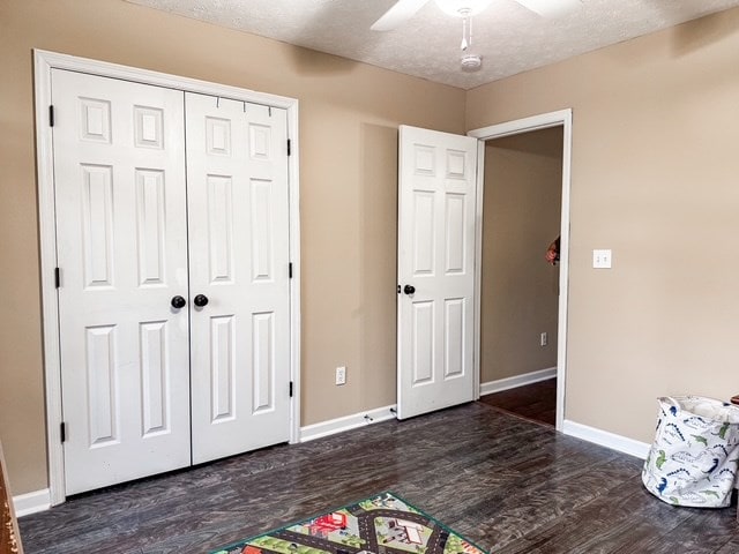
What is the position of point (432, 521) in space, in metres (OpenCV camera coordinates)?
(0.29, 1.12, 2.20)

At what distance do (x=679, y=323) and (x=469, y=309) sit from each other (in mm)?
1432

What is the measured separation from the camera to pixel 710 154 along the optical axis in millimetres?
2535

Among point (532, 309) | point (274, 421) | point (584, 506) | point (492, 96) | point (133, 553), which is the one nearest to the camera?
point (133, 553)

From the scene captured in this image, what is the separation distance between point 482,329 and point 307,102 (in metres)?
2.23

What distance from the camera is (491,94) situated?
3.65m

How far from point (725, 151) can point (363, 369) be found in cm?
245

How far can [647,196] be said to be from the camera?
2.80 m

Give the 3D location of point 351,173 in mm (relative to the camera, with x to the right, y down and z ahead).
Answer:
(-120, -691, 3199)

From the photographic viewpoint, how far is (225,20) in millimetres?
2588

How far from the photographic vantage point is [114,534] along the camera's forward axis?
209cm

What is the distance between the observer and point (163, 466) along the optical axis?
8.48 ft

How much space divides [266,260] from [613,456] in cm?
239

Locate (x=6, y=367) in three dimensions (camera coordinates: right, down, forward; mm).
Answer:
(-1661, 415, 2189)

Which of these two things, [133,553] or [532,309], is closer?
[133,553]

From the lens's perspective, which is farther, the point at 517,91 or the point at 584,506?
the point at 517,91

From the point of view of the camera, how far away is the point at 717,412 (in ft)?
8.07

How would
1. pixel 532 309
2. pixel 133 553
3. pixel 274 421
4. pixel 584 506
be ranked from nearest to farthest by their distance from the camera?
pixel 133 553
pixel 584 506
pixel 274 421
pixel 532 309

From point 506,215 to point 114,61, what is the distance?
298cm

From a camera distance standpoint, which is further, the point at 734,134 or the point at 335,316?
the point at 335,316

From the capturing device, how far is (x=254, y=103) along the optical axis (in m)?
2.78

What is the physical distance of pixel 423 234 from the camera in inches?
135

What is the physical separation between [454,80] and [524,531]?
2991 mm
